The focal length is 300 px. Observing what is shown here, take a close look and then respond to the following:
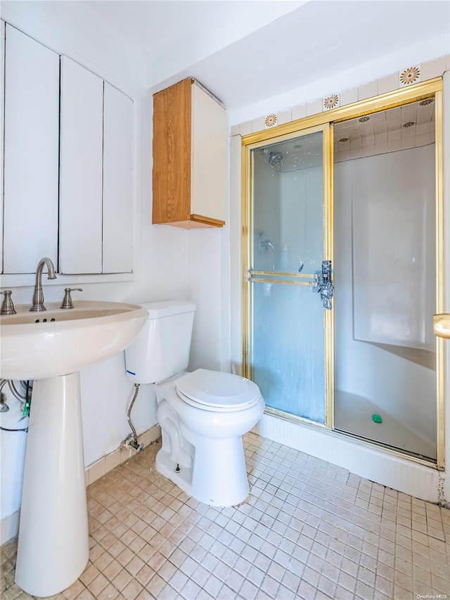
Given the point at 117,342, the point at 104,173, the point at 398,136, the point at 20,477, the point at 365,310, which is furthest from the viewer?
the point at 365,310

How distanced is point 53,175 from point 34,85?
13.1 inches

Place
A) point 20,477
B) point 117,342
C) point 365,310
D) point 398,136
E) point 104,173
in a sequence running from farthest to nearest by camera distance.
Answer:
point 365,310 → point 398,136 → point 104,173 → point 20,477 → point 117,342

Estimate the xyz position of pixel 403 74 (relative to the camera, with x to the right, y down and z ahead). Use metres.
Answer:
(0.83, -1.04, 1.37)

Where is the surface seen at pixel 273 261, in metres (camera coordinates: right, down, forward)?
(0.30, -0.24, 1.81)

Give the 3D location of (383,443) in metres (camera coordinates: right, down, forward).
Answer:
(0.83, 0.75, 1.55)

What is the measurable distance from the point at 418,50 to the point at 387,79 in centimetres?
14

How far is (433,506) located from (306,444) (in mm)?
598

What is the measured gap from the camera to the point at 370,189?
230 cm

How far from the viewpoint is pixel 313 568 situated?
103 centimetres

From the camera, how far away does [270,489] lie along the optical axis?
4.62 ft

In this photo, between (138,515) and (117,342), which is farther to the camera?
(138,515)

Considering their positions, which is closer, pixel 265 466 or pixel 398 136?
pixel 265 466

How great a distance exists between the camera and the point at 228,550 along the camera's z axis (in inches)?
43.3

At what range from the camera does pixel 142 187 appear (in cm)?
166

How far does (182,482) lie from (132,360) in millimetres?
635

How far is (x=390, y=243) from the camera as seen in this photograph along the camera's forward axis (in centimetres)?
222

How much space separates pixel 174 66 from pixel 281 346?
5.32 ft

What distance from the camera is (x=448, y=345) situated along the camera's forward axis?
4.24ft

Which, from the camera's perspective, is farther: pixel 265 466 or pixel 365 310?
pixel 365 310

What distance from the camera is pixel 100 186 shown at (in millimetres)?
1423

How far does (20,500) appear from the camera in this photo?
1175 millimetres

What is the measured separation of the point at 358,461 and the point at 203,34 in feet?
7.25
